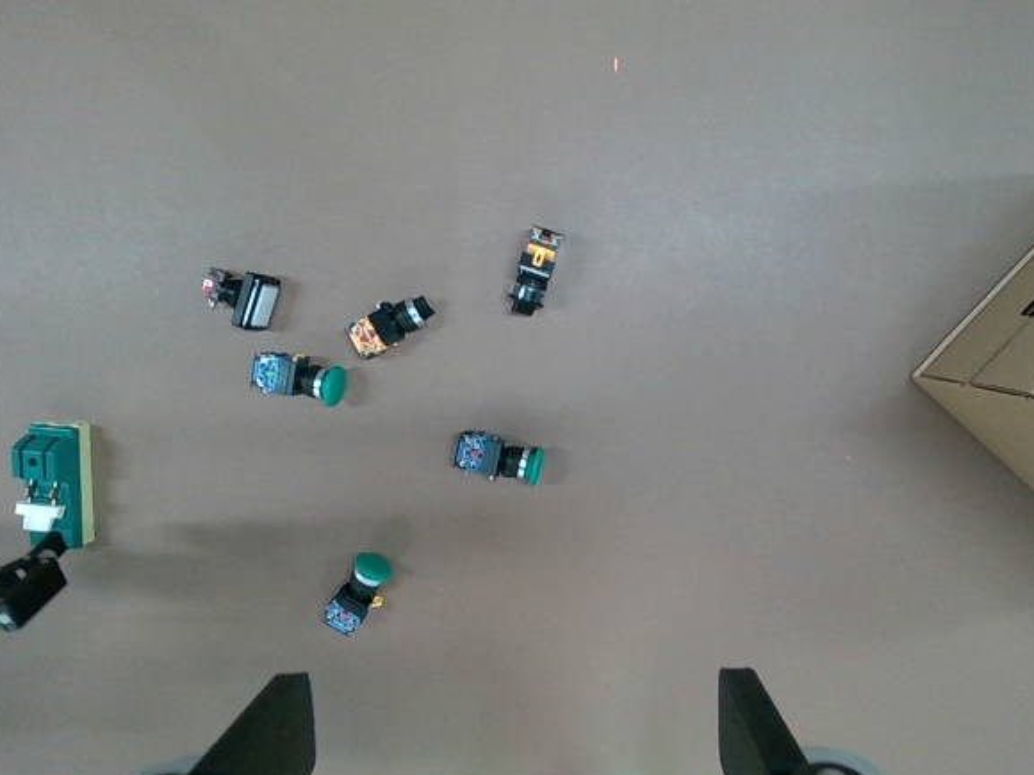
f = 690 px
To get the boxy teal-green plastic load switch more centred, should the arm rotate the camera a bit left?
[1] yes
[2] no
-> 1
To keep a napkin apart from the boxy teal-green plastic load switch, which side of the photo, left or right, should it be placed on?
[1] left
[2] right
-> 2
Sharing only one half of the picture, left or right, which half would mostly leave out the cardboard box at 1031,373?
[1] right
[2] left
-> 2
